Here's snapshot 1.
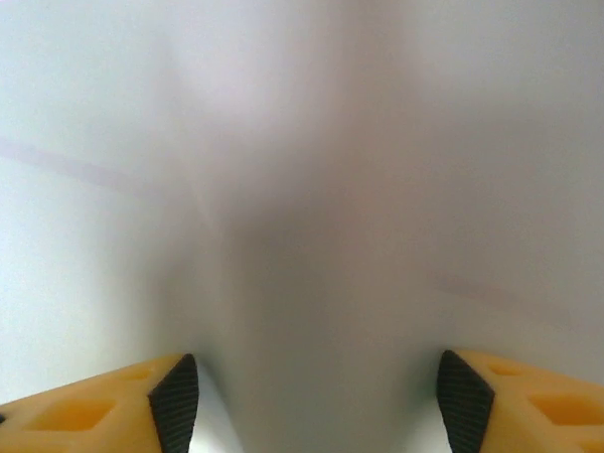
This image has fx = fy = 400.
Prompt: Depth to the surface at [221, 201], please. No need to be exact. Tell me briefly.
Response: It's 9 cm away.

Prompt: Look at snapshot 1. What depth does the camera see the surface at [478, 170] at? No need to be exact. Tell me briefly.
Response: Close to 8 cm.

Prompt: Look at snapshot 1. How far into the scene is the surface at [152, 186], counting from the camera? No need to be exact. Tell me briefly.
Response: 9 cm or so.

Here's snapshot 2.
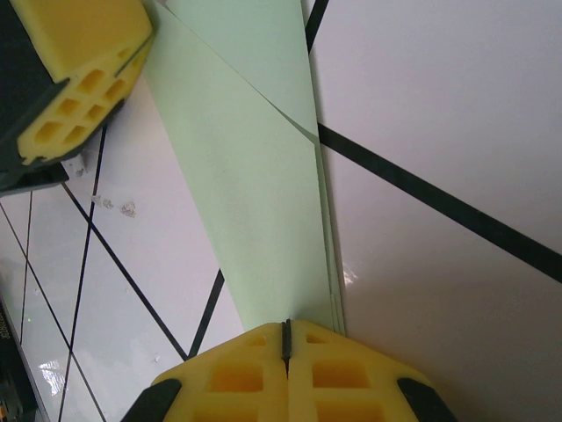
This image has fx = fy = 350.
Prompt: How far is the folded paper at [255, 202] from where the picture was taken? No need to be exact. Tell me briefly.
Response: Looks like 10 cm.

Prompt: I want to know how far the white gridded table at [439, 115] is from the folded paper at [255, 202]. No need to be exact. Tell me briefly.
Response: Around 5 cm, point to point.

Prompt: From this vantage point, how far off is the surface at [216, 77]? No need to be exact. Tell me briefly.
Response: I'd say 11 cm.

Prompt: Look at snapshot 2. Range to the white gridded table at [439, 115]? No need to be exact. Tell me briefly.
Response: 7 cm.

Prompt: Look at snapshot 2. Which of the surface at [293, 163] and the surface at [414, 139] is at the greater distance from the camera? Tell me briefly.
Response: The surface at [293, 163] is more distant.

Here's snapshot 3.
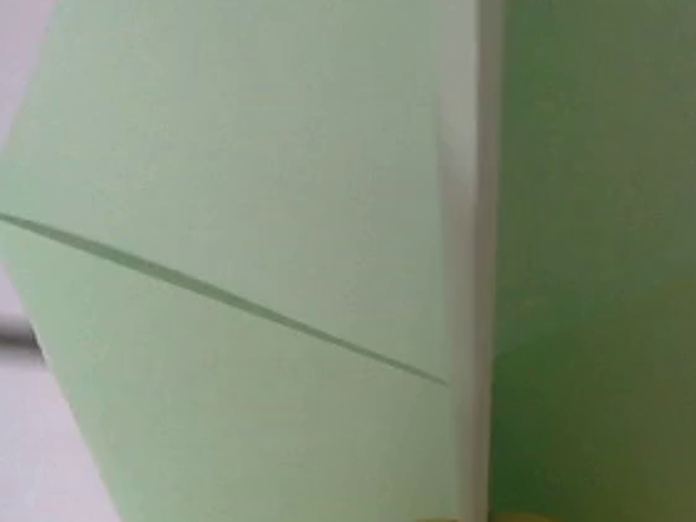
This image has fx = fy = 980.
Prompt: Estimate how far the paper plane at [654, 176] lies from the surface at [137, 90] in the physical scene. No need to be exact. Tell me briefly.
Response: It's about 5 cm.

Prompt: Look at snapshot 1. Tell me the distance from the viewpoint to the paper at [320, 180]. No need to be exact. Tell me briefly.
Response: Close to 8 cm.

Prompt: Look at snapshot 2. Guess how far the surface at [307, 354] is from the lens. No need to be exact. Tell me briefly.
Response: Somewhere near 7 cm.

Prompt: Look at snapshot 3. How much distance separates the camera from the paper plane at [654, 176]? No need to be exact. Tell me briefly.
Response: 9 cm from the camera.

